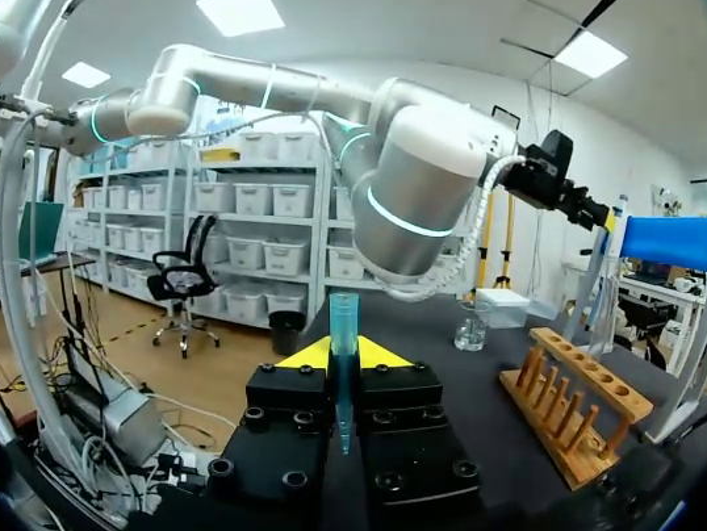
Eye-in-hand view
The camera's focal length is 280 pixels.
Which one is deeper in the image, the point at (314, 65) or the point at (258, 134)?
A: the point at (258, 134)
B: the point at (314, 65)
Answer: B
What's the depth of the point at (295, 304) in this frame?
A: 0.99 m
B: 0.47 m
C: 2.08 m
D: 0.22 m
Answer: C
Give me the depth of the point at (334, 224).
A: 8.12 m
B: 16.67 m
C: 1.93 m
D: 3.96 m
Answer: C
